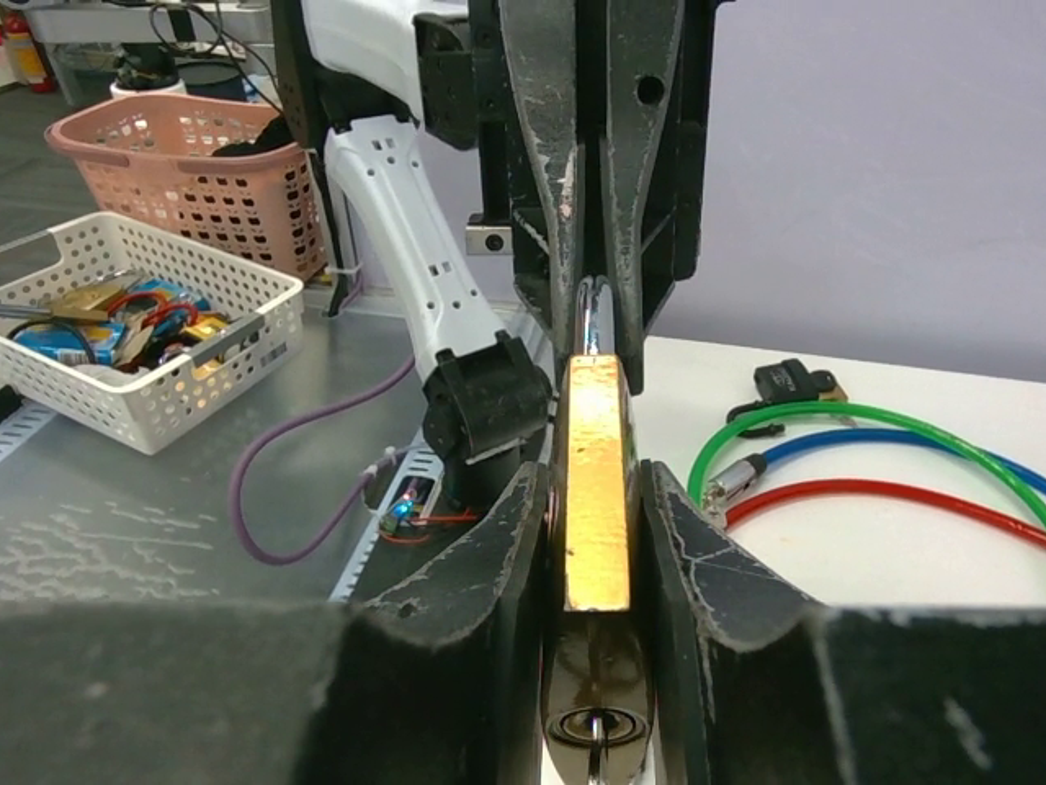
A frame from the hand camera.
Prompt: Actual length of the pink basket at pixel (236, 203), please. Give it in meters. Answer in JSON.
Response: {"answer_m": 0.293}

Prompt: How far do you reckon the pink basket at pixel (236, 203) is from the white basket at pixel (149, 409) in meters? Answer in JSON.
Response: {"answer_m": 0.282}

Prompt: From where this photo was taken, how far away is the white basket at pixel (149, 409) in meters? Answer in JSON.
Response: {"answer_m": 0.590}

